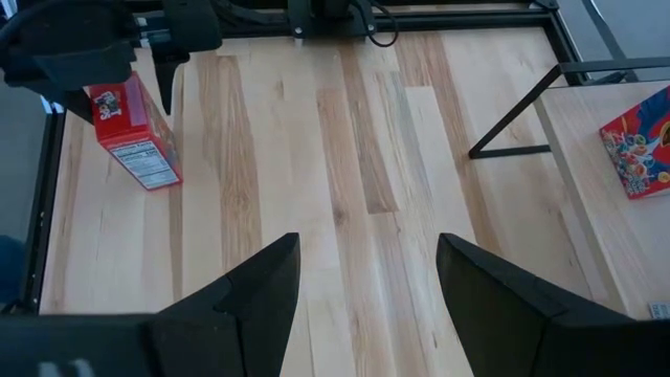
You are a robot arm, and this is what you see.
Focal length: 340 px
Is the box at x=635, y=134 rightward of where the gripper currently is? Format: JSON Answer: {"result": true}
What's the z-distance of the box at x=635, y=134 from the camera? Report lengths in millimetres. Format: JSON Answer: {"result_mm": 288}
